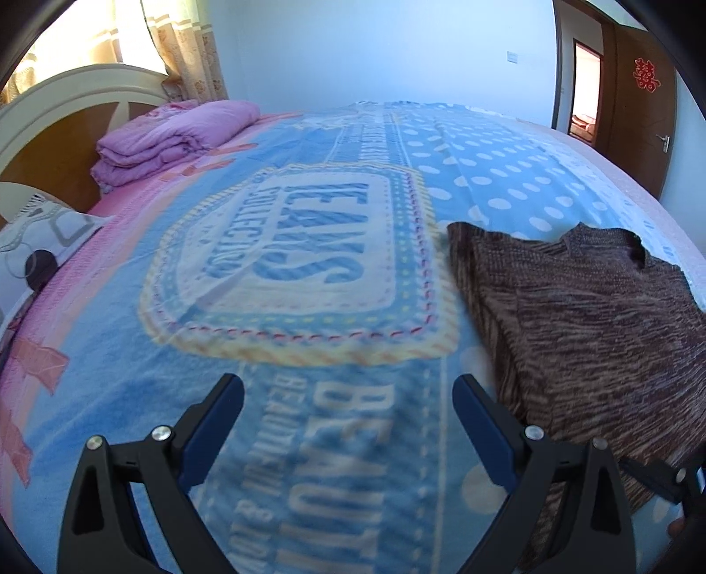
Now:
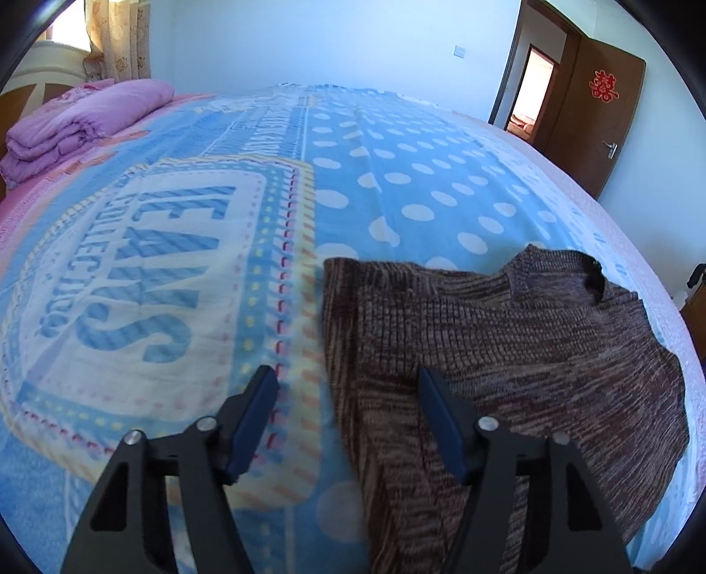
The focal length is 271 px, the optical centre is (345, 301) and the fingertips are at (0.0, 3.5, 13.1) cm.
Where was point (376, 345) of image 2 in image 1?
[486, 266]
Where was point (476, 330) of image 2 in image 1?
[544, 267]
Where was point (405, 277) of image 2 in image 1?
[497, 234]
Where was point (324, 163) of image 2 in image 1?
[427, 169]
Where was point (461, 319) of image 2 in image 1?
[534, 260]
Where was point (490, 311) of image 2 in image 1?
[552, 259]
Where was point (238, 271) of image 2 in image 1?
[388, 233]
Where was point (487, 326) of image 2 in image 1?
[552, 266]
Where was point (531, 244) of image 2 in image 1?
[581, 222]
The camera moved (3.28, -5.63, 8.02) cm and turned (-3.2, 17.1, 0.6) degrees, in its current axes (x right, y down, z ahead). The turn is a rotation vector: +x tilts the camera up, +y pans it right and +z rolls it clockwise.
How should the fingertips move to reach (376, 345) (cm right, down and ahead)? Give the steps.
Match in image 1: (486, 266)
Lens distortion: noticeable, but triangulation still works here
Without the rotation = (486, 266) rotated by (3.2, -17.1, -0.6) degrees = (395, 254)
Parallax in y = 254 − 345 = -91 px
Pixels from centre = 254 − 301 = -47 px
Depth = (focal length × move down − pixels from centre × move ahead) ÷ parallax = (271 × (-5.63) − (-47) × 8.02) ÷ (-91) = (-1525.73 − (-376.94)) ÷ (-91) = -1148.79 ÷ (-91) = 12.6 cm
Right of the camera = (x − centre x) × depth ÷ focal length = (376 − 345) × 12.6 ÷ 271 = 1.4 cm
Down from the camera = (y − centre y) × depth ÷ focal length = (345 − 301) × 12.6 ÷ 271 = 2.0 cm
Offset = (right, down, depth) − fingertips = (1.4, 2.0, 12.6) − (0.0, 3.5, 13.1) = (1.4, -1.5, -0.5) cm
Between the fingers? maybe
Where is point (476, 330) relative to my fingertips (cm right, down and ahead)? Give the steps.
Match in image 1: (544, 267)
Lens distortion: too large to triangulate
Depth by eye ≈ 13.8 cm
Right of the camera ≈ 7.3 cm
Down from the camera ≈ 1.6 cm
Offset = (right, down, depth) − fingertips = (7.3, 1.6, 13.8) − (0.0, 3.5, 13.1) = (7.3, -1.9, 0.7) cm
Between the fingers? no
